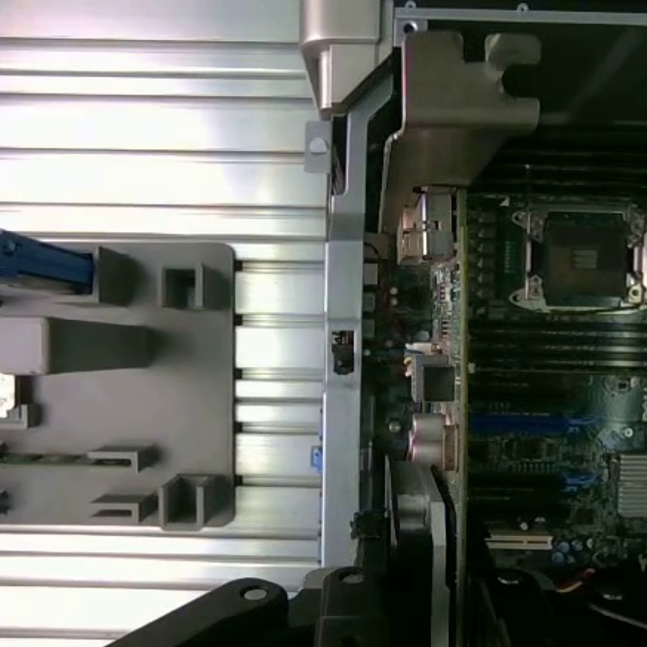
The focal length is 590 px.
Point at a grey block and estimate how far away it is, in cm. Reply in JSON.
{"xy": [31, 344], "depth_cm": 28.4}
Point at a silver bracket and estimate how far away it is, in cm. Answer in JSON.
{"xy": [459, 114], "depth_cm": 11.0}
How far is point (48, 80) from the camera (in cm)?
42.4
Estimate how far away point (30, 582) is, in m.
0.435
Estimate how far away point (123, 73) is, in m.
0.422
